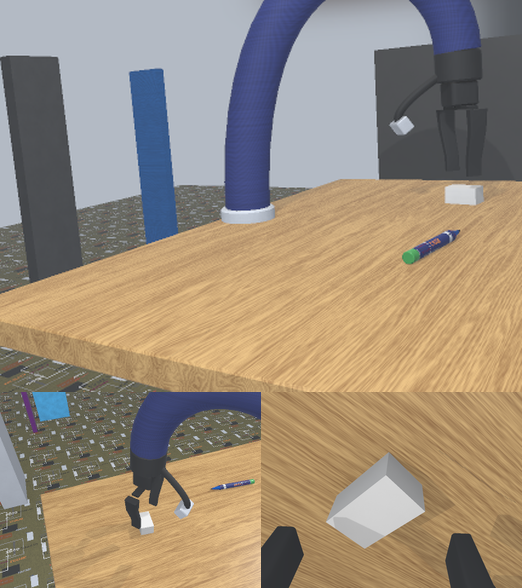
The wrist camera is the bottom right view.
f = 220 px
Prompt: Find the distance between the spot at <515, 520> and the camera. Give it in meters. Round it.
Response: It's about 0.16 meters away.

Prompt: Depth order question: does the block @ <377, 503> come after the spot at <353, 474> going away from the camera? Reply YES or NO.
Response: NO

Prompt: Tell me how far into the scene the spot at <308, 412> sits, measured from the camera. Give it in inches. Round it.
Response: 5 inches.

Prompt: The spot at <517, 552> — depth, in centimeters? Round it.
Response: Maybe 19 centimeters.

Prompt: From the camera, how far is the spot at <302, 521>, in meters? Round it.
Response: 0.18 meters.

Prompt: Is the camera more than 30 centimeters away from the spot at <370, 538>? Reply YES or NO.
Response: NO

